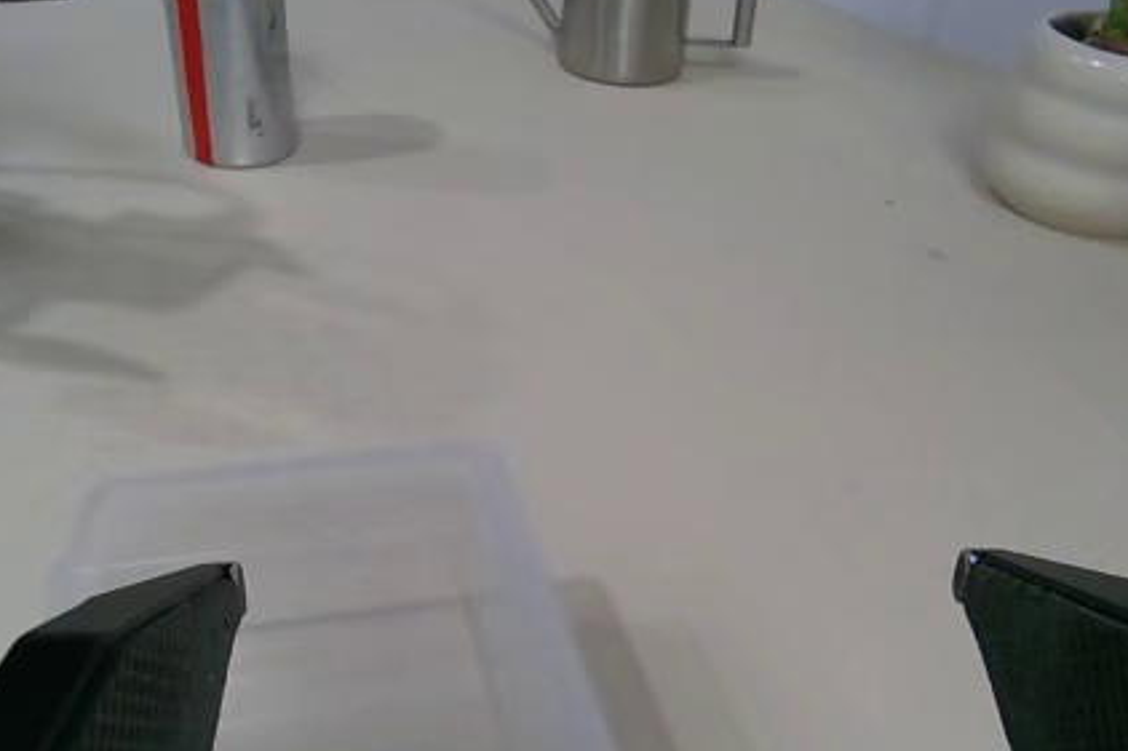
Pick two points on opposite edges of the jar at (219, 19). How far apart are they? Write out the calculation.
Actual size ≈ 4.9 cm
Edges: (166, 25), (283, 14)
Size in pixels = √((283 - 166)² + (25 - 14)²) = 118 px
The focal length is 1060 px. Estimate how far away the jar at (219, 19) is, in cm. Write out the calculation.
Distance = focal length · actual size / size in pixels = 1060 · 4.9 / 118 = 44.0 cm
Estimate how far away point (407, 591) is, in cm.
27.8
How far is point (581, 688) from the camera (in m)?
0.26
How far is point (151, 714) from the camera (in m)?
0.08
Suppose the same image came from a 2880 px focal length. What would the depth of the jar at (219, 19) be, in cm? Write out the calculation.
Distance = focal length · actual size / size in pixels = 2880 · 4.9 / 118 = 119.6 cm
